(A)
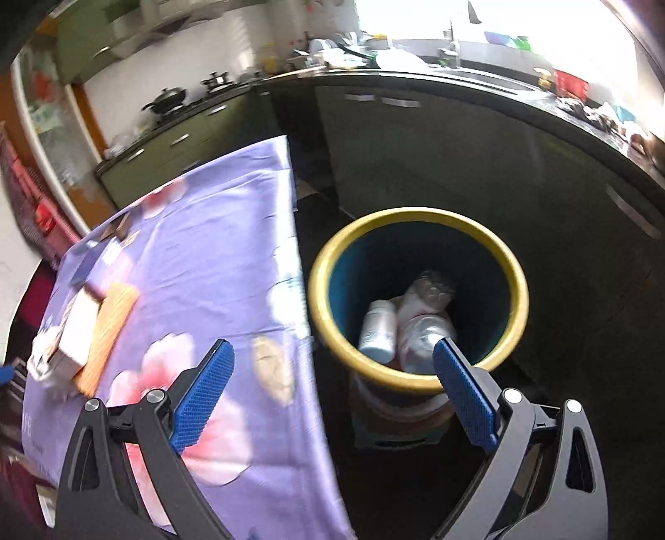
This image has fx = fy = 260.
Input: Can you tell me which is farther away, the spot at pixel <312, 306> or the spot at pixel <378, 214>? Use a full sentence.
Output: Looking at the spot at pixel <312, 306> and the spot at pixel <378, 214>, the one further back is the spot at pixel <378, 214>.
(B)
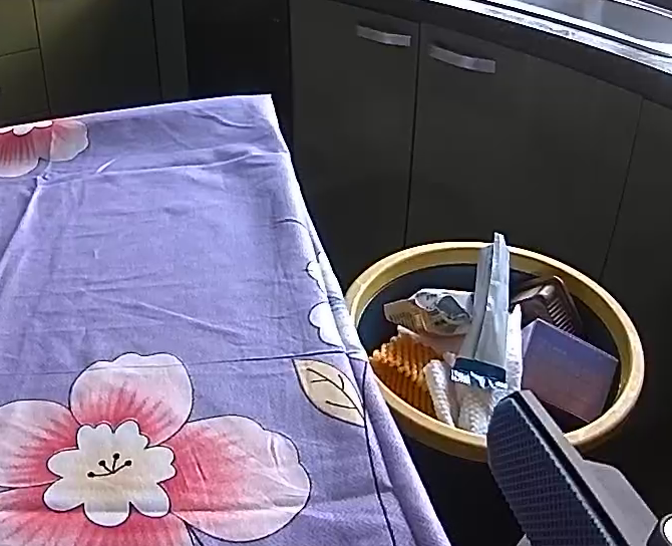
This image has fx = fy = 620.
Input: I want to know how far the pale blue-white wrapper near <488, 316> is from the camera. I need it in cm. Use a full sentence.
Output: Relative to the camera, the pale blue-white wrapper near <488, 316> sits at a depth of 42.7 cm.
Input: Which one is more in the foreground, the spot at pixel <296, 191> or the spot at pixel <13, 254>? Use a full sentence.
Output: Looking at the spot at pixel <296, 191> and the spot at pixel <13, 254>, what sits nearer the lens is the spot at pixel <13, 254>.
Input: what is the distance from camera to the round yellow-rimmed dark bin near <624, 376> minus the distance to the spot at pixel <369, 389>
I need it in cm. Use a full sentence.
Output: The additional distance from the camera to the round yellow-rimmed dark bin near <624, 376>, beyond the spot at pixel <369, 389>, is 9.3 cm.
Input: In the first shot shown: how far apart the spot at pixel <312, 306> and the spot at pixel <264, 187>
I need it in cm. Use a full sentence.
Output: The estimated distance from the spot at pixel <264, 187> to the spot at pixel <312, 306> is 18.3 cm.
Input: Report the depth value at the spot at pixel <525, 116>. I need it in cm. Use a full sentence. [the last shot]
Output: The photo places the spot at pixel <525, 116> at a depth of 81.6 cm.
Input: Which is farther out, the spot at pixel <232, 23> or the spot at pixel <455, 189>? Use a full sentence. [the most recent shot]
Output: Between the spot at pixel <455, 189> and the spot at pixel <232, 23>, the one that lies farther from the camera is the spot at pixel <232, 23>.
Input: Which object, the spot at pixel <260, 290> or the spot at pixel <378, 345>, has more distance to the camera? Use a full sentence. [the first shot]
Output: Comparing how far the spot at pixel <260, 290> and the spot at pixel <378, 345> are from the camera, the farther is the spot at pixel <378, 345>.
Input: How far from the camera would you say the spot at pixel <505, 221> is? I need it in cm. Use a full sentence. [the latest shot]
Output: The depth at the spot at pixel <505, 221> is 92.2 cm.
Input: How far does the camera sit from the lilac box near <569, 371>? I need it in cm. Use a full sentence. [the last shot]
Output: The lilac box near <569, 371> lies at roughly 42.7 cm from the camera.
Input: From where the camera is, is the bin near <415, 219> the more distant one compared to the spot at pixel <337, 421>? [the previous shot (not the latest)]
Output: no
